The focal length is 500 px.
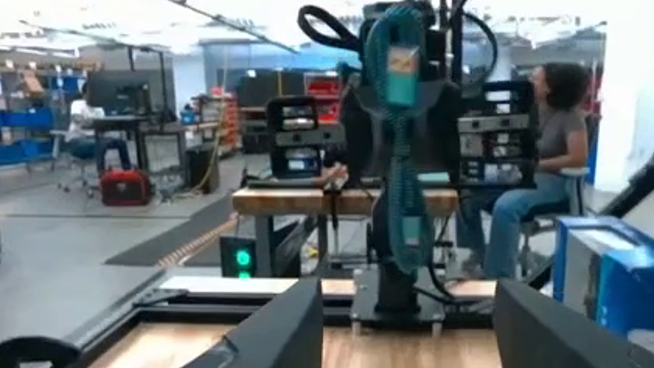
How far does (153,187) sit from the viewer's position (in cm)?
522.5

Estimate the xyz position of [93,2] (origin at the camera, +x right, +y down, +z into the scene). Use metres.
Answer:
(-2.305, -1.803, 5.363)

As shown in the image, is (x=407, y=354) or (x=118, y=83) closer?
(x=407, y=354)

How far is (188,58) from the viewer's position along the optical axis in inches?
213.82

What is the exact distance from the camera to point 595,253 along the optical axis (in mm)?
443

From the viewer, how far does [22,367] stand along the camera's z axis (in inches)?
23.15

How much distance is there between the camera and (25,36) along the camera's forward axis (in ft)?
17.982

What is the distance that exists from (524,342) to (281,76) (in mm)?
5054

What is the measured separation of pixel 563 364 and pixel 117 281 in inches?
133.95

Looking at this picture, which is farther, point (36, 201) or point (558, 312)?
point (36, 201)

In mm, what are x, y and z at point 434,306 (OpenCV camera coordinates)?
(145, 166, 663)

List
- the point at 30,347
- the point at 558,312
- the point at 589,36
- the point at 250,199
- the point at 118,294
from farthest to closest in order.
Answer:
the point at 589,36 → the point at 118,294 → the point at 250,199 → the point at 30,347 → the point at 558,312

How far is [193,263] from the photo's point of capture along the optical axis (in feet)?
11.210

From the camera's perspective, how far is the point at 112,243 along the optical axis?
13.124ft

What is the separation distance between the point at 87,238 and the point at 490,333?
4135 mm

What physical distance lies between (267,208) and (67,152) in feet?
16.233

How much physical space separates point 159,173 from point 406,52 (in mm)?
5405

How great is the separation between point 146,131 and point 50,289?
258.0 centimetres

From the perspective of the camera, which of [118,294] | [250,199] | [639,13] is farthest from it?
[639,13]

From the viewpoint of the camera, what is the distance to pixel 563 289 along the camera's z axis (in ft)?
1.742

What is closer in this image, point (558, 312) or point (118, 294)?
point (558, 312)

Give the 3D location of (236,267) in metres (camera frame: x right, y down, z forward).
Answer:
(-0.410, 0.389, 2.349)

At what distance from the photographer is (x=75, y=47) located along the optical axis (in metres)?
5.566
